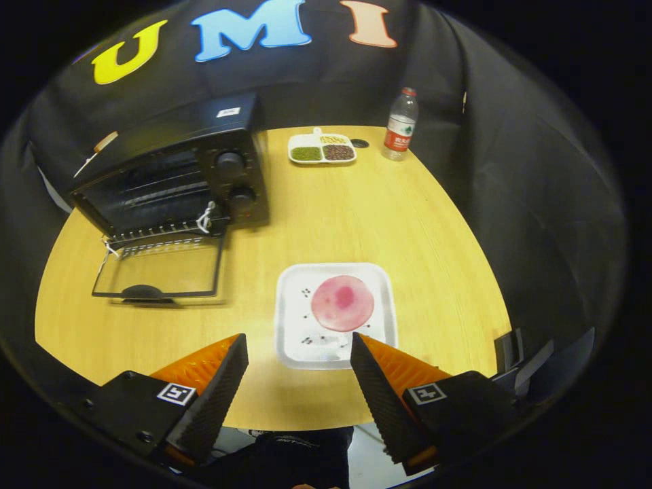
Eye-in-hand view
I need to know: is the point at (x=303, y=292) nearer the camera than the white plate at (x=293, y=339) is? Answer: nope
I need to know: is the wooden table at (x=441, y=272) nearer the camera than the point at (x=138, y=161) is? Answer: nope
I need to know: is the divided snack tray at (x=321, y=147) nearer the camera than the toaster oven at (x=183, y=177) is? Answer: nope
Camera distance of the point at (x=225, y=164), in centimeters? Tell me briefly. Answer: The depth of the point at (x=225, y=164) is 22.3 centimeters.
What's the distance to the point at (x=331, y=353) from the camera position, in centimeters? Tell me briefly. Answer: The point at (x=331, y=353) sits 23.1 centimeters from the camera.
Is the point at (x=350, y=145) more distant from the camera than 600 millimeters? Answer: nope
